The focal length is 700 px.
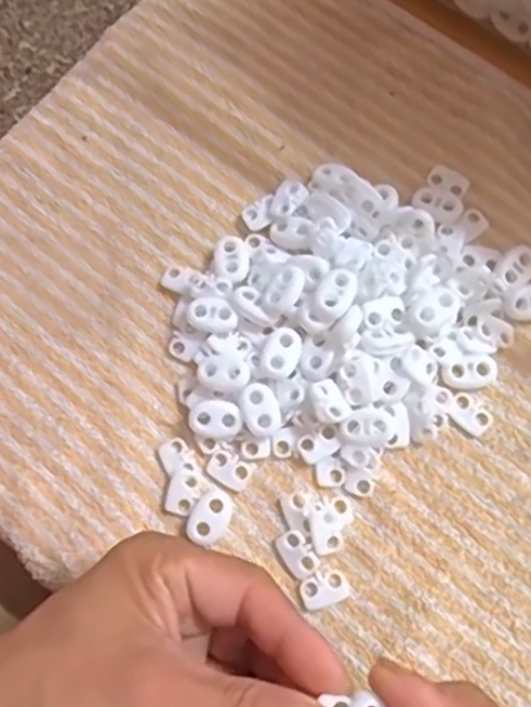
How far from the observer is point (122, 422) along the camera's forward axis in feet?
0.997

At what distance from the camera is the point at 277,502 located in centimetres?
29.4

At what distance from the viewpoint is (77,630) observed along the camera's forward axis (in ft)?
0.734

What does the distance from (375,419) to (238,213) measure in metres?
0.114

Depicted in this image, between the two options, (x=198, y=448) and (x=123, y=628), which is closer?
(x=123, y=628)

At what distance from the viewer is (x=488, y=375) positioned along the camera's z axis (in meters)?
0.296

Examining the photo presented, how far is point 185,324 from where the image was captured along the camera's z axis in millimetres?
305

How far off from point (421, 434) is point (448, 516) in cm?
3.4

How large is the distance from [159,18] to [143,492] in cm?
23.6

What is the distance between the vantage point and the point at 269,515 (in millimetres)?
296

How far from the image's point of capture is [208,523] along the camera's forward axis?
0.945ft

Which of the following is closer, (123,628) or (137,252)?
(123,628)

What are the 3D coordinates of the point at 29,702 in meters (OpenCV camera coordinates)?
(-0.068, 0.100, 0.210)

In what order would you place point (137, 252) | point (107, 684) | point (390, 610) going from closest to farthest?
point (107, 684) < point (390, 610) < point (137, 252)

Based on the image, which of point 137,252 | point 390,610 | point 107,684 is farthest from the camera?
point 137,252

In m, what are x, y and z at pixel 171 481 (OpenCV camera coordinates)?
(-0.039, 0.053, 0.293)

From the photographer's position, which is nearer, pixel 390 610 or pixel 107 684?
pixel 107 684

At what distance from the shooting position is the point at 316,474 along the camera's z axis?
0.294 m

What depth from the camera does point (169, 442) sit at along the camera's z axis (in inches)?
11.80

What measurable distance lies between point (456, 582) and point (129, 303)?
0.180m

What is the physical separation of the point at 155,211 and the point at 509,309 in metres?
0.165

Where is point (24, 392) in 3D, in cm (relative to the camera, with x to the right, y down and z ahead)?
(-10.6, 1.7, 30.8)

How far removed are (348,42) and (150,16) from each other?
0.103 meters
